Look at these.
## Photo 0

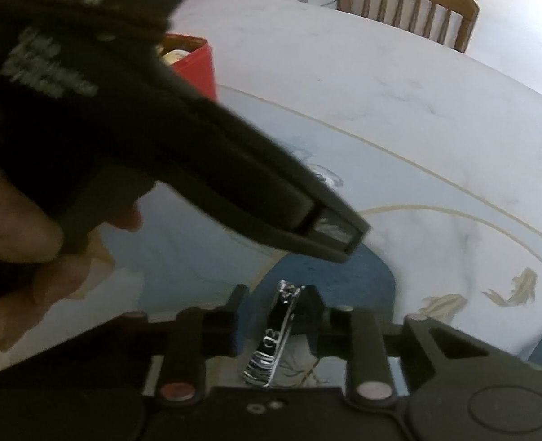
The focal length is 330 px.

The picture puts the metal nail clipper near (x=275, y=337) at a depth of 13 cm.
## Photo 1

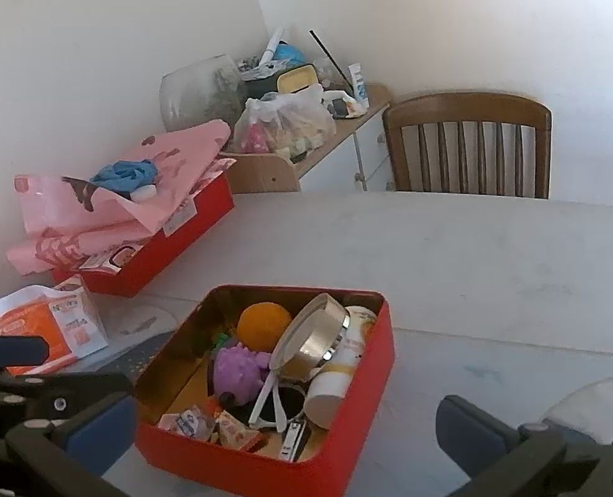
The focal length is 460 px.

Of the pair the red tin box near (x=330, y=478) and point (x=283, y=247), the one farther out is point (x=283, y=247).
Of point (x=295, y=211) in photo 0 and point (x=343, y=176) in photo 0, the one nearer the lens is point (x=295, y=211) in photo 0.
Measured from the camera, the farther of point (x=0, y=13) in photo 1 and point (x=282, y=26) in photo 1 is point (x=282, y=26) in photo 1.
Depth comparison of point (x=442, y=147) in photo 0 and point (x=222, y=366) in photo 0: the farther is point (x=442, y=147) in photo 0.
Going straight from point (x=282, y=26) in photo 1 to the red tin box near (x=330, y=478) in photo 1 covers 129 cm.
